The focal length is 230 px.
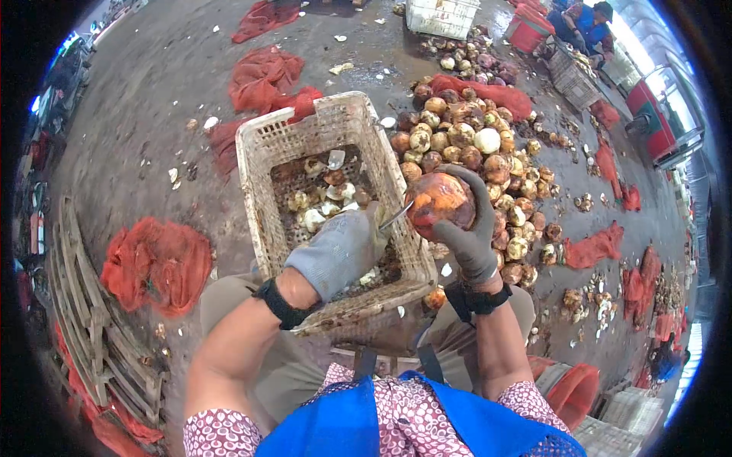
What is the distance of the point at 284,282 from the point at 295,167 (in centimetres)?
59.8

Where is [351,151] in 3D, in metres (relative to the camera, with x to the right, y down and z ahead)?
(-0.060, -0.268, 0.782)

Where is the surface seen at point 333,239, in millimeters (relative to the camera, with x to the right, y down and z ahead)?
(-41, 13, 266)

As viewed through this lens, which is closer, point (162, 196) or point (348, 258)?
point (348, 258)

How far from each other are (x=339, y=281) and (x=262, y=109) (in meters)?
0.800

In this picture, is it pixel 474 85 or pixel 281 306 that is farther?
pixel 474 85

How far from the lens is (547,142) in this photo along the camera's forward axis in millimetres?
912

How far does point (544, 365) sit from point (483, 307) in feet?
2.209

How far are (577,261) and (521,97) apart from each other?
85.8 centimetres

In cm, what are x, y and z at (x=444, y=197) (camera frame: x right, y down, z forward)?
(8.7, -3.5, 25.9)

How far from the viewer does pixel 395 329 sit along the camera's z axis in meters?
0.712

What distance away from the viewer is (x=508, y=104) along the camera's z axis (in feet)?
2.726

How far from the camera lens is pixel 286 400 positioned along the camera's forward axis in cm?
26.1

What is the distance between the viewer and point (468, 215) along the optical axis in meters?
0.263

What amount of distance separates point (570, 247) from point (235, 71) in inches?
72.61

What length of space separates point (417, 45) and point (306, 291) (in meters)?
1.266

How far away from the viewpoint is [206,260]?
66.7 centimetres

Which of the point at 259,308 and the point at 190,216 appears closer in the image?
the point at 259,308

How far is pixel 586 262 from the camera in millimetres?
805

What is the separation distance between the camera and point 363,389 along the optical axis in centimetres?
23.7

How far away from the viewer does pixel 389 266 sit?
0.719 meters

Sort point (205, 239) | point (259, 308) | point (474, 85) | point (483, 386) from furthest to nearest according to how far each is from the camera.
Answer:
point (474, 85), point (205, 239), point (483, 386), point (259, 308)

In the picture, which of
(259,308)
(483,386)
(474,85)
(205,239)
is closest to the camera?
(259,308)
